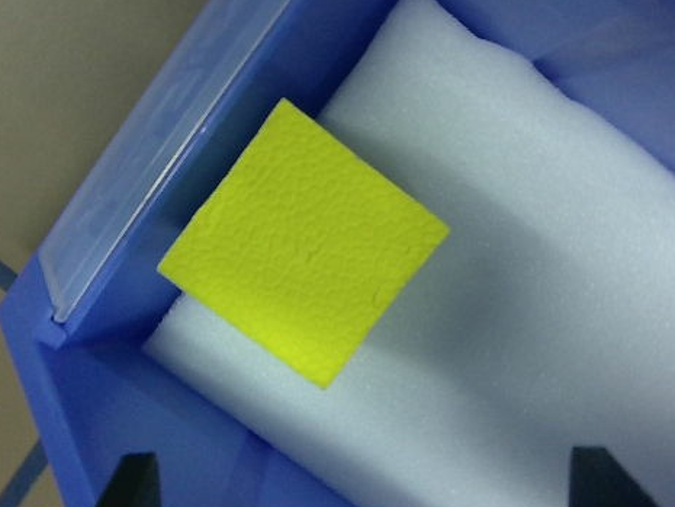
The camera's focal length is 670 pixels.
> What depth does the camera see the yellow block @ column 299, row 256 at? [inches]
7.5 inches
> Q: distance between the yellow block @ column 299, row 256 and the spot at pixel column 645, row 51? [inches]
4.1 inches
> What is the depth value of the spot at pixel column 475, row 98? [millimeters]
245 millimeters
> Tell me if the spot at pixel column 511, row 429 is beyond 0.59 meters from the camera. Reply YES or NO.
NO
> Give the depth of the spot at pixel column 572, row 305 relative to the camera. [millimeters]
256 millimeters
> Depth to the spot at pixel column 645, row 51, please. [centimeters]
17.2 centimeters
